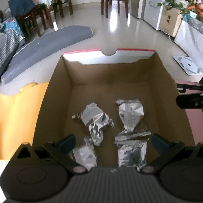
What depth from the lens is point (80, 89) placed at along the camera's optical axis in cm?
33.4

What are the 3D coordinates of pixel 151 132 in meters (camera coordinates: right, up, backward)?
(0.113, -0.069, -0.238)

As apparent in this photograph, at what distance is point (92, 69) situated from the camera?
0.29 metres

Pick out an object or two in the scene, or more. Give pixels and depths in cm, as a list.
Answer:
- open cardboard box (60,94): 25.8 cm
- yellow plastic chair (14,109): 33.2 cm

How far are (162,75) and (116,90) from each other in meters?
0.14

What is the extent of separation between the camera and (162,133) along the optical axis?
0.22m

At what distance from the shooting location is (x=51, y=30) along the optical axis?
146.6cm

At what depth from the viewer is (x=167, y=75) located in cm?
20.1

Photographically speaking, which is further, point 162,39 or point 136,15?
point 136,15

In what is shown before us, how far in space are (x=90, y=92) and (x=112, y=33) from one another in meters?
1.11

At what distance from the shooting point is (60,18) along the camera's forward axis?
1897 millimetres

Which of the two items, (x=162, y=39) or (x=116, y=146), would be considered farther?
(x=162, y=39)

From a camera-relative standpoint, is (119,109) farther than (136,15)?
No

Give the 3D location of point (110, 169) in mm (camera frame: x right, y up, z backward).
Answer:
(4, -37, -56)

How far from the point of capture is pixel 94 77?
31.9 centimetres

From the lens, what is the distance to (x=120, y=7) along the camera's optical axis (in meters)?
1.89

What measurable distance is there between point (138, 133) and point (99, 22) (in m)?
1.72

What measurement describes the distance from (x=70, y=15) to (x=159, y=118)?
2.70 metres
